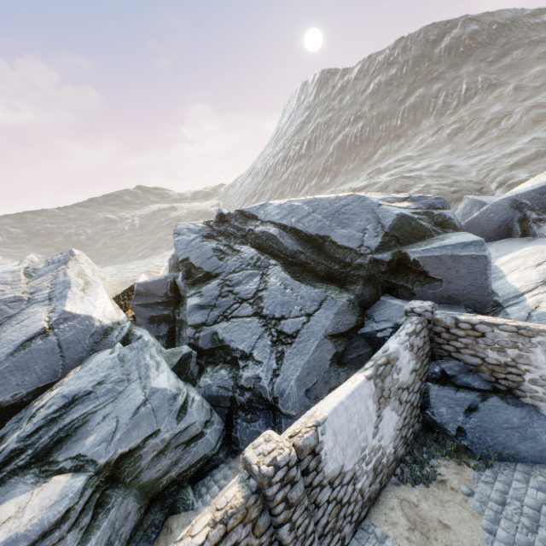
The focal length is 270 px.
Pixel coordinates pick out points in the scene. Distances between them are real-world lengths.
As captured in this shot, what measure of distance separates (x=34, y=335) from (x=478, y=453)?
46.6 feet

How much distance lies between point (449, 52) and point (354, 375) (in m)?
91.0

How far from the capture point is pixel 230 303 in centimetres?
1052

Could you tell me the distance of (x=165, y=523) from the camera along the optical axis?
691 centimetres

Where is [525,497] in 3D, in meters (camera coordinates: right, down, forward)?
(5.28, 4.71, 5.72)

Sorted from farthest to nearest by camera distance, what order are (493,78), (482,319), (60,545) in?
(493,78) > (482,319) > (60,545)

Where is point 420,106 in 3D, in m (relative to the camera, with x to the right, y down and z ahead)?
(34.50, -39.10, 64.00)

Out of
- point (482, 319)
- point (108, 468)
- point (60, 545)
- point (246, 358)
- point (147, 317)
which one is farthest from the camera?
point (147, 317)

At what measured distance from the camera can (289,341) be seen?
8609 millimetres

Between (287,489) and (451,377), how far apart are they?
5738 mm

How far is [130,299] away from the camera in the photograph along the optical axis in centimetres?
1588

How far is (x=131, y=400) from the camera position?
24.5 feet

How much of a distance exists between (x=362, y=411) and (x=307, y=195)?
225ft

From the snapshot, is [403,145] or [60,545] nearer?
[60,545]

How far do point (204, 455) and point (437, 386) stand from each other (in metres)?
6.91

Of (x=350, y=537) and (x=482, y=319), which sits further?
(x=482, y=319)

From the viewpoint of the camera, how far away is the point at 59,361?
32.3 ft

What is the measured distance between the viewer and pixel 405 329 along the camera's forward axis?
7426 mm

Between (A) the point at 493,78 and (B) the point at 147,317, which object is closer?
(B) the point at 147,317

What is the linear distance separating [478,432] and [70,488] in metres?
9.46

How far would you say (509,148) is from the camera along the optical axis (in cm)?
3441

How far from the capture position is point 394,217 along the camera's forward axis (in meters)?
11.3

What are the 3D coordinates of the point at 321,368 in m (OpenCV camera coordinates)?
(1.45, 2.89, 8.23)
